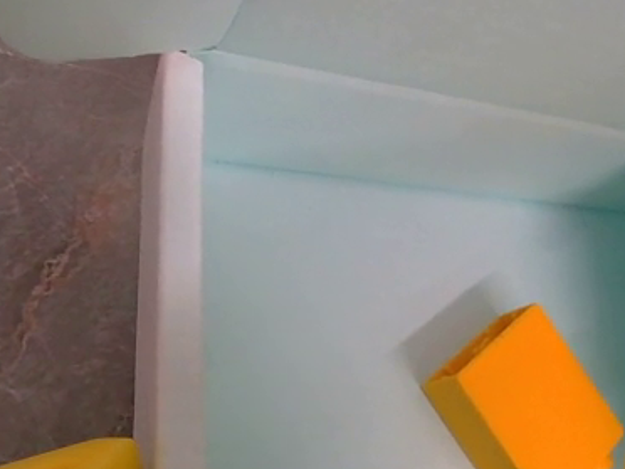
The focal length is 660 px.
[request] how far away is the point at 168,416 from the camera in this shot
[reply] 9.0 centimetres
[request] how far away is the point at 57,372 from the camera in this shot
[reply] 12.9 centimetres
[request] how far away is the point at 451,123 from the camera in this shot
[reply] 14.2 centimetres
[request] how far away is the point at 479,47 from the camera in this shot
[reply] 11.8 centimetres
